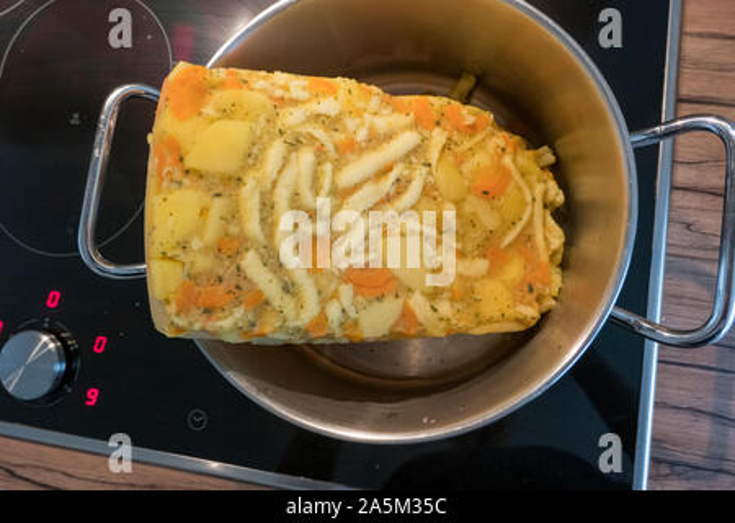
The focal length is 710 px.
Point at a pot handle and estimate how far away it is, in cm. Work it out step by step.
Position in the image: (98, 183)
Edge pixels: (97, 272), (118, 87)
Apparent span = √((118 − 97)² + (272 − 87)²) = 186 px
True span ≈ 8.7 cm
Distance from the camera = focal length × true span / apparent span = 710 × 8.7 / 186 = 33.2 cm
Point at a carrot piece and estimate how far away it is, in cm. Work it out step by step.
Position in the image: (188, 92)
Edge pixels: (178, 118), (198, 66)
Apparent span = √((198 − 178)² + (118 − 66)²) = 56 px
True span ≈ 2.6 cm
Distance from the camera = focal length × true span / apparent span = 710 × 2.6 / 56 = 33.0 cm
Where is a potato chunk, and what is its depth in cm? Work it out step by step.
Position in the image: (221, 147)
Edge pixels: (187, 167), (250, 128)
Apparent span = √((250 − 187)² + (167 − 128)²) = 74 px
True span ≈ 3.4 cm
Distance from the camera = focal length × true span / apparent span = 710 × 3.4 / 74 = 32.6 cm
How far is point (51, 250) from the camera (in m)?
0.414
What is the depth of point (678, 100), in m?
0.388
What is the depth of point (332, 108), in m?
0.338
